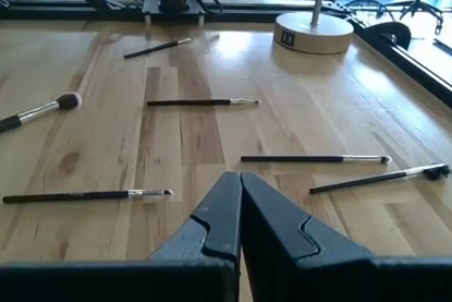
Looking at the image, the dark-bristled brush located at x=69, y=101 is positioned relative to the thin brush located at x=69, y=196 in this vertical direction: up.
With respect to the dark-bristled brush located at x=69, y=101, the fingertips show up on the right side of the frame.
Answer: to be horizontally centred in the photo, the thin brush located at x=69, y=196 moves right.
